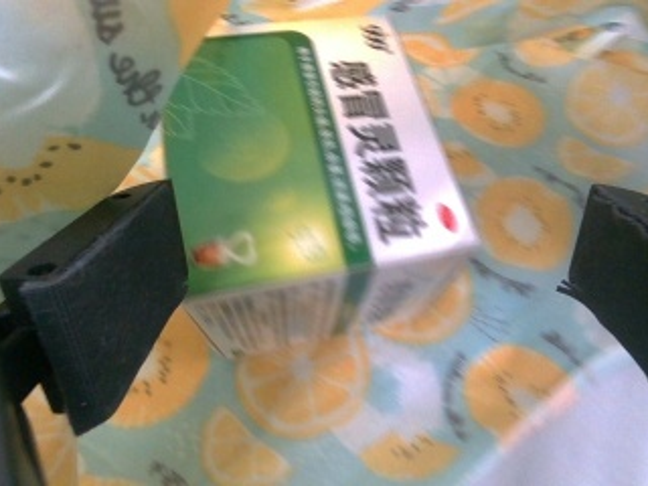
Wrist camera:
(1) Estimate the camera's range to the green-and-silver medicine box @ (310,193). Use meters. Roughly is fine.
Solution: 0.11 m.
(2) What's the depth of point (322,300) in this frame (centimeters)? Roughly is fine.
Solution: 12 cm.
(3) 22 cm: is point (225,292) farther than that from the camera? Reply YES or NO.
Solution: NO.
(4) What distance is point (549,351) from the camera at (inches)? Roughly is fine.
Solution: 7 in.
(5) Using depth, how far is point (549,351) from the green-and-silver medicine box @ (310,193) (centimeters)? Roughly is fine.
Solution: 12 cm.
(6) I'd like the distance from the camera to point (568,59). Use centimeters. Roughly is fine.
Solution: 22 cm.
